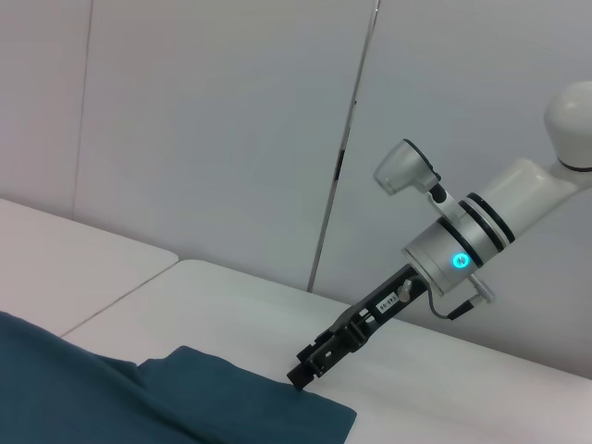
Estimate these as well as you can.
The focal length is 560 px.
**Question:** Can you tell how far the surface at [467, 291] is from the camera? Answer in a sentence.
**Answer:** I'd estimate 29.2 in.

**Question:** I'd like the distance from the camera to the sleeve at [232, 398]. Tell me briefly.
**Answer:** Estimated at 20.3 in.

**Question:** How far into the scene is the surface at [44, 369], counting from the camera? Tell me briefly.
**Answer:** Looks like 19.8 in.

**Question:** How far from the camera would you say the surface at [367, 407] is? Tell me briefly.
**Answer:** About 21.9 in from the camera.

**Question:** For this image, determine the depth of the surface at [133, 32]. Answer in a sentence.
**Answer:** I'd say 30.4 in.

